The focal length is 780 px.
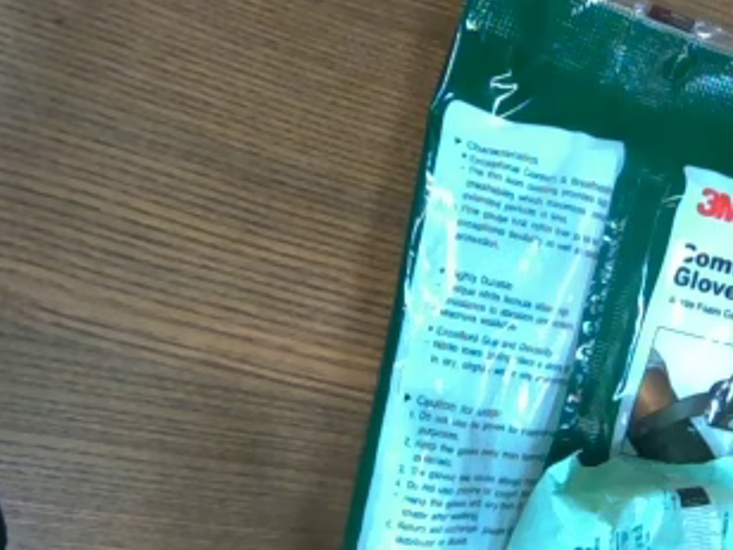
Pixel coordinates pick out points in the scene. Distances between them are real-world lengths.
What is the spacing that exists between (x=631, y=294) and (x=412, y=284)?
62 mm

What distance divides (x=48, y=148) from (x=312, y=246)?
0.069 metres

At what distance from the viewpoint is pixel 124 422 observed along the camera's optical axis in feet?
0.651

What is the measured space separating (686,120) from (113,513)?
0.608ft

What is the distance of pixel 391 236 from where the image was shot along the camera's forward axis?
8.24 inches

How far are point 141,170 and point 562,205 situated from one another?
0.357ft

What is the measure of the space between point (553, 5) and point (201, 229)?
112 mm

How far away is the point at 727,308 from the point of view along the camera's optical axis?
0.707 feet

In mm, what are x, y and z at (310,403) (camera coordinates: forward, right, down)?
(208, -14, 34)

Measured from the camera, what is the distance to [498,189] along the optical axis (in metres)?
0.199

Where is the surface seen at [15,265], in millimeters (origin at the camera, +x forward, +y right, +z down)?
(190, -84, -3)

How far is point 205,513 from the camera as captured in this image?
8.04 inches

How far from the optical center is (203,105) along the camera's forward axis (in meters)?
0.197

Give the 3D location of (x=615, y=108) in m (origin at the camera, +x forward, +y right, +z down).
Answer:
(0.207, 0.068, -0.046)

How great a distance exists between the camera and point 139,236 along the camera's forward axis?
196 millimetres

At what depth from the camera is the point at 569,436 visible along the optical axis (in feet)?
0.688

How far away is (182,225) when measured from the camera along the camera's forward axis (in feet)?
0.648

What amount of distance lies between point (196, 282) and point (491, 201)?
0.257ft
